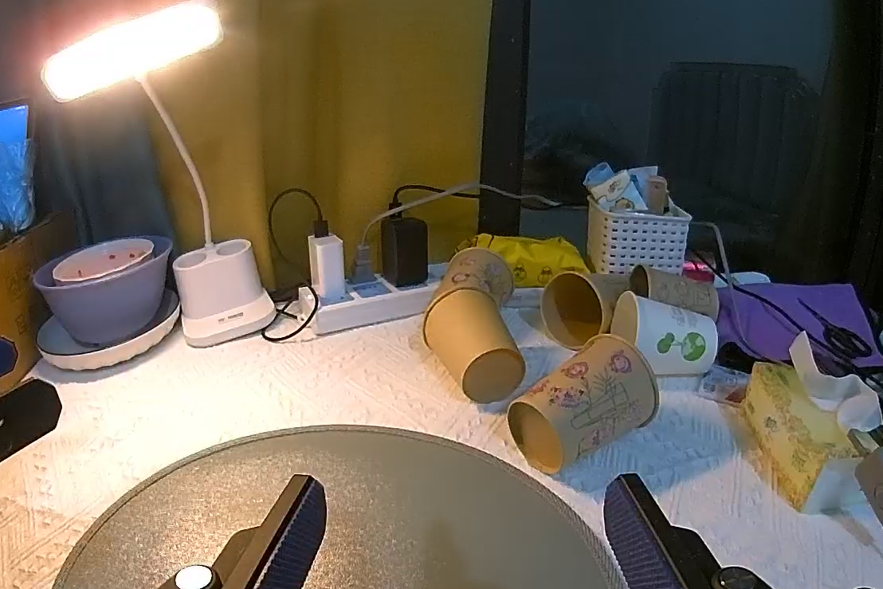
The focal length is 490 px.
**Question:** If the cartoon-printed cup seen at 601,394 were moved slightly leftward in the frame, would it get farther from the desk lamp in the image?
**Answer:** no

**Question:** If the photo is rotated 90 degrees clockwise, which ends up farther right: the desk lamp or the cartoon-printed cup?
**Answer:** the desk lamp

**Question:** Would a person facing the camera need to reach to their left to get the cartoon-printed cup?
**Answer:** yes

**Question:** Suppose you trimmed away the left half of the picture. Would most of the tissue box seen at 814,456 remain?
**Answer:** yes

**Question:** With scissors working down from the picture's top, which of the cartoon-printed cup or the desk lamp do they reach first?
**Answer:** the desk lamp

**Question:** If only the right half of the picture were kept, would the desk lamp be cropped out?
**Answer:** yes

